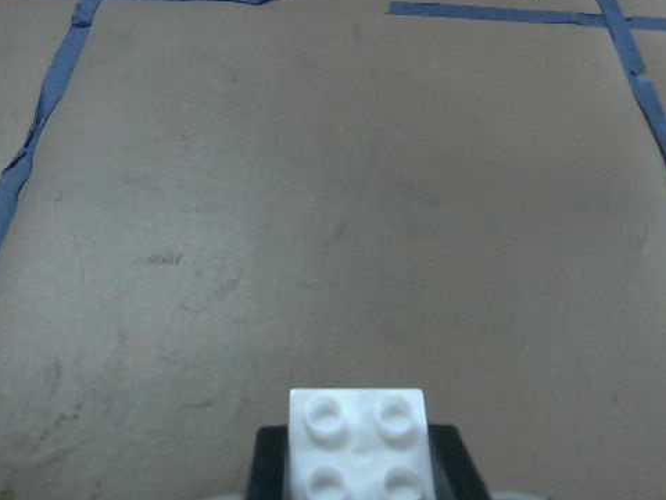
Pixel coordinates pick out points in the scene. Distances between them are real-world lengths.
<question>Can you measure the spot at (289, 97) to the spot at (401, 177)?</question>
<answer>About 6 cm apart.</answer>
<question>Camera distance of the spot at (289, 97)?</question>
<answer>The depth is 26 cm.</answer>
<question>closest to cam between the spot at (299, 22) and the spot at (401, 177)?</question>
<answer>That would be the spot at (401, 177).</answer>
<question>Give the depth of the spot at (419, 165) relative to the camera.</question>
<answer>The spot at (419, 165) sits about 24 cm away.</answer>
<question>Which one is closer up, the spot at (526, 457) or the spot at (403, 221)?</question>
<answer>Closer: the spot at (526, 457)</answer>
<question>Give the 3D distance separating the spot at (526, 457) and the spot at (299, 22).</question>
<answer>20 cm or so.</answer>
<question>Does the gap between the lens and the spot at (386, 449) exceed 20 cm? True or false?</question>
<answer>false</answer>
